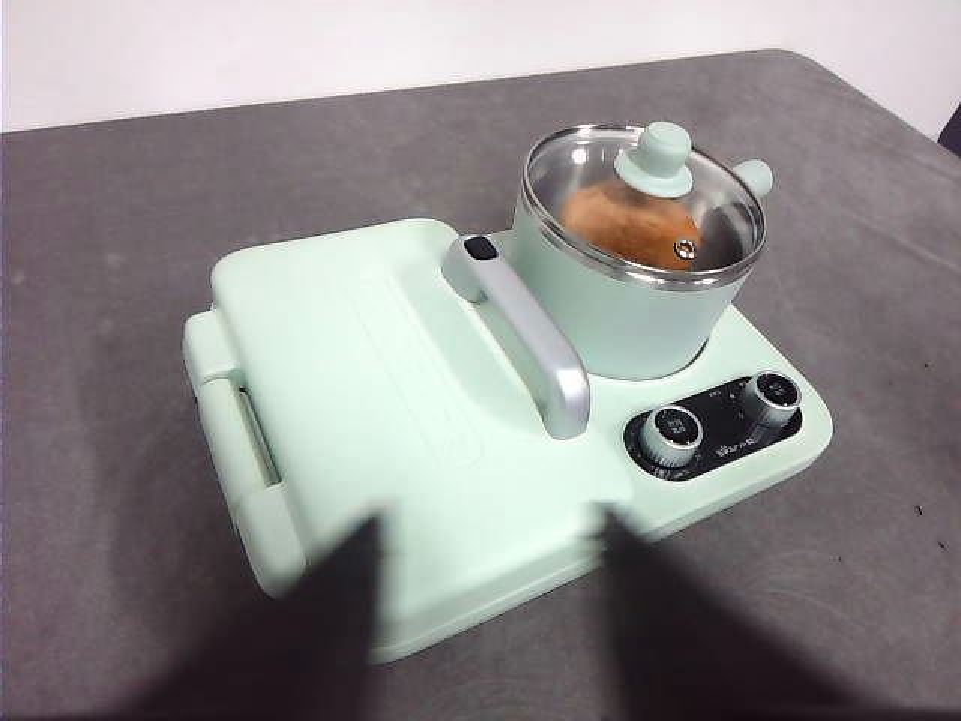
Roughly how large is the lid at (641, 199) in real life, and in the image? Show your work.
True span ≈ 15.1 cm
Edge pixels: (524, 176), (763, 224)
Span in the image = √((763 - 524)² + (224 - 176)²) = 244 px
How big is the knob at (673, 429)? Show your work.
True span ≈ 3.6 cm
Edge pixels: (656, 463), (684, 408)
Span in the image = √((684 - 656)² + (463 - 408)²) = 62 px
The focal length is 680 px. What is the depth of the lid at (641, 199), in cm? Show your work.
Distance from the camera = focal length × true span / span in the image = 680 × 15.1 / 244 = 42.1 cm
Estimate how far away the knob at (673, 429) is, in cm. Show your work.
Distance from the camera = focal length × true span / span in the image = 680 × 3.6 / 62 = 39.5 cm
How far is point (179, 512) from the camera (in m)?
0.397
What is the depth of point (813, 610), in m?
0.419
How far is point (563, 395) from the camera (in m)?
0.344
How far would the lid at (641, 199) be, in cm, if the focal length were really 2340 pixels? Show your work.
Distance from the camera = focal length × true span / span in the image = 2340 × 15.1 / 244 = 144.8 cm
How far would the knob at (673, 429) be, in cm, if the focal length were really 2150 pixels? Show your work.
Distance from the camera = focal length × true span / span in the image = 2150 × 3.6 / 62 = 124.8 cm
